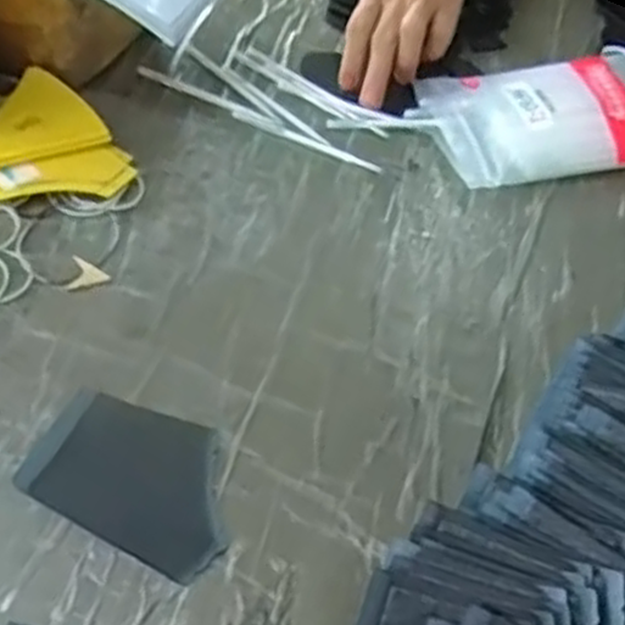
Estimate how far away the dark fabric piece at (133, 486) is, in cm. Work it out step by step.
Opposite edges: (40, 439), (226, 547)
True size ≈ 10.6 cm
Size in the image = sqrt((226 - 40)^2 + (547 - 439)^2) = 215 px
Focal length ≈ 880 px
Distance = focal length * true size / size in the image = 880 * 10.6 / 215 = 43.4 cm
